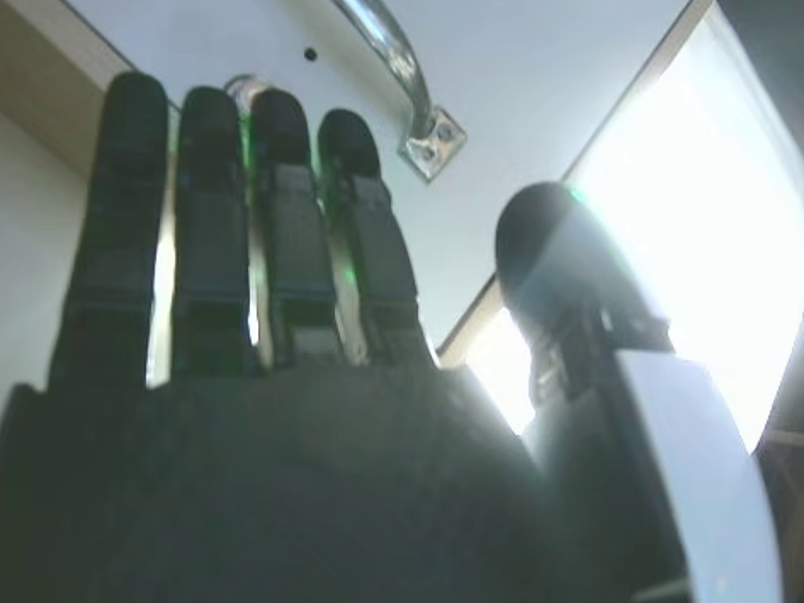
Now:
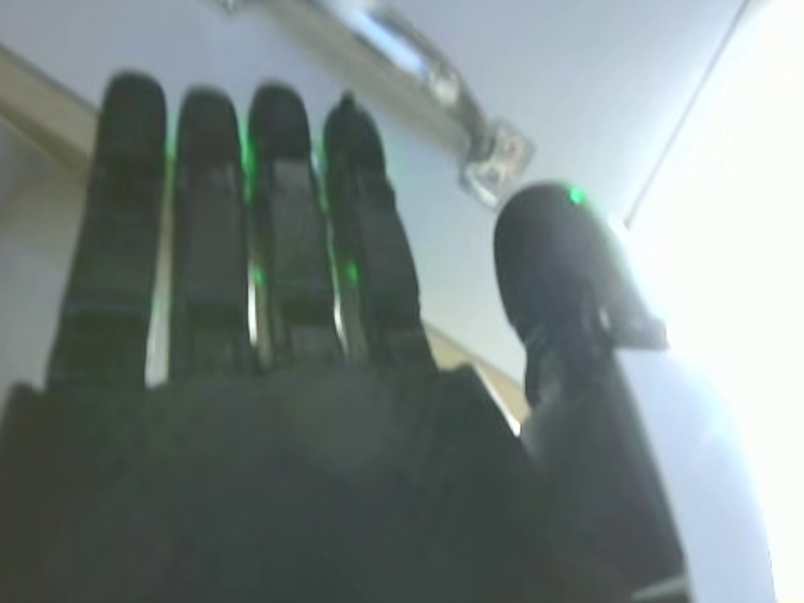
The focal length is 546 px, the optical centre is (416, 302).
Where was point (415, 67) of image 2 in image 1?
[380, 39]
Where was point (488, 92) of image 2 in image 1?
[434, 79]
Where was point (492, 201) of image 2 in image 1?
[426, 175]
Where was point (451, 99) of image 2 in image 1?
[407, 75]
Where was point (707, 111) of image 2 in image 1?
[611, 139]
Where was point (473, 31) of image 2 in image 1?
[429, 24]
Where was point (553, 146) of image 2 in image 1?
[483, 139]
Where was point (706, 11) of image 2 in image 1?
[619, 56]
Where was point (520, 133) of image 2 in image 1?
[458, 121]
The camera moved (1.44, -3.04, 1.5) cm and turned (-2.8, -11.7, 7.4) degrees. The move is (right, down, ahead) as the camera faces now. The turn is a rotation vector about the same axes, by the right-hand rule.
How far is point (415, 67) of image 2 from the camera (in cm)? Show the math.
In image 1: (380, 39)
Lens distortion: small
Corrected for the turn = (380, 39) rotated by (2.8, 11.7, -7.4) degrees = (456, 5)
Disparity in y = 5 − 67 = -62 px
Pixels from centre = 5 − 302 = -297 px
Depth = (focal length × move down − pixels from centre × move ahead) ÷ disparity = (546 × (-3.04) − (-297) × 1.5) ÷ (-62) = (-1659.84 − (-445.5)) ÷ (-62) = -1214.34 ÷ (-62) = 19.6 cm
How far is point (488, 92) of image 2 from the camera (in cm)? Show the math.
In image 1: (434, 79)
Lens distortion: small
Corrected for the turn = (434, 79) rotated by (2.8, 11.7, -7.4) degrees = (517, 34)
Disparity in y = 34 − 92 = -58 px
Pixels from centre = 34 − 302 = -268 px
Depth = (focal length × move down − pixels from centre × move ahead) ÷ disparity = (546 × (-3.04) − (-268) × 1.5) ÷ (-58) = (-1659.84 − (-402)) ÷ (-58) = -1257.84 ÷ (-58) = 21.7 cm
